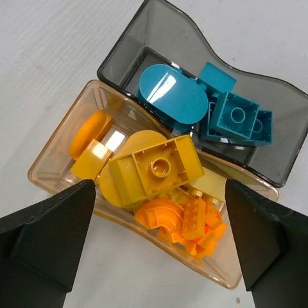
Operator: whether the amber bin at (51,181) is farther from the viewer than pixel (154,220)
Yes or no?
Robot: No
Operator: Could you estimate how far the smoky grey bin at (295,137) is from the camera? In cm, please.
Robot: 19.6 centimeters
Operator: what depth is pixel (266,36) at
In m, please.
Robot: 0.267 meters
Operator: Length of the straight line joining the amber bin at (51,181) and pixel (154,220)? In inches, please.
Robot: 3.3 inches
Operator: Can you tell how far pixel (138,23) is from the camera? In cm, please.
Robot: 19.0 centimeters
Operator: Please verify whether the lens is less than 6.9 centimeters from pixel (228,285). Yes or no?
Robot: No
